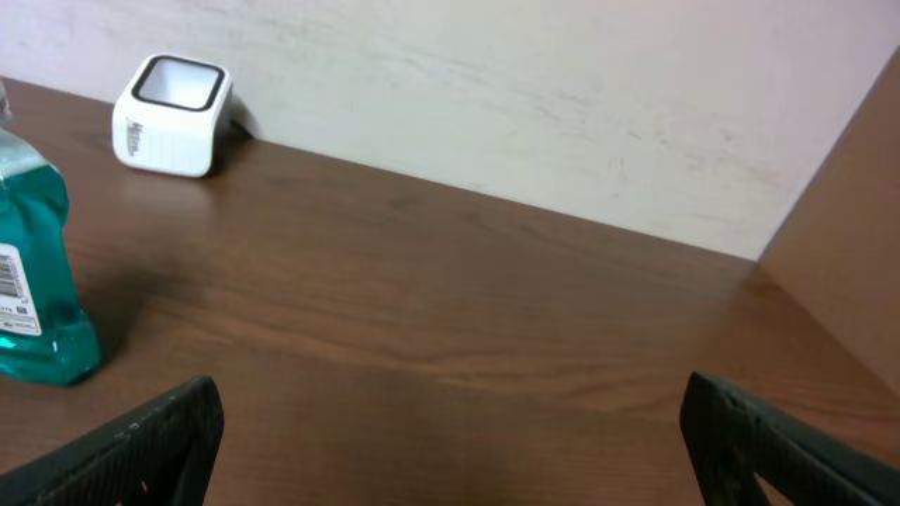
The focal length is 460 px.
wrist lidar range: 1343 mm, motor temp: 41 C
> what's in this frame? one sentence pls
A brown wood-grain tabletop against a pale wall, with a teal container partly cut off at the left, a small white device with a dark-rimmed square face near the wall, and two black gripper fingers at the bottom corners.
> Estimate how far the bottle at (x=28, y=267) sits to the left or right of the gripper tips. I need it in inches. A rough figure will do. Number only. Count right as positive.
-7
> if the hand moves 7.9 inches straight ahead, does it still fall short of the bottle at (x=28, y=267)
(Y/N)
N
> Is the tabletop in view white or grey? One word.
Brown
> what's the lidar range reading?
1343 mm
